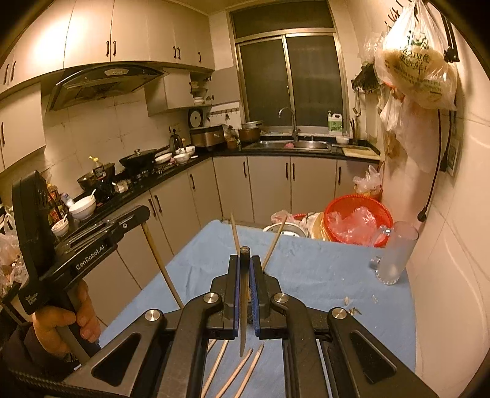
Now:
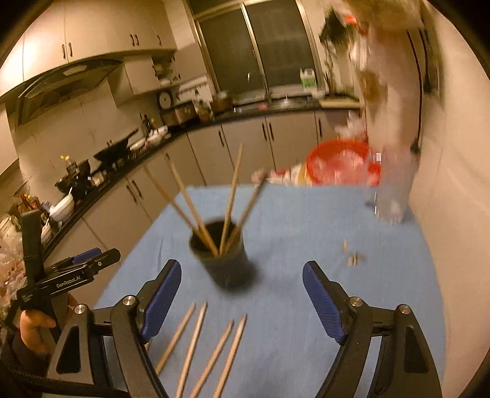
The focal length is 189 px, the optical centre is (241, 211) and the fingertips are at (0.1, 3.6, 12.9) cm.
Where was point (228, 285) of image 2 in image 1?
[250, 319]
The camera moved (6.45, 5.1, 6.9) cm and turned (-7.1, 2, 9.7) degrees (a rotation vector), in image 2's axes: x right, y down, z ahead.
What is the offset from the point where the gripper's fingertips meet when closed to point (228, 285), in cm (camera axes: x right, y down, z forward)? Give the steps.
Same point in image 1: (250, 319)
Lens distortion: too large to triangulate
Depth ≈ 29.7 cm
Right of the camera ≈ -2.2 cm
Down from the camera ≈ 12.2 cm
Offset = (right, down, depth) - fingertips = (-2.2, 12.2, 29.7) - (0.1, 3.6, 12.9) = (-2.3, 8.6, 16.8) cm
Between the fingers? no
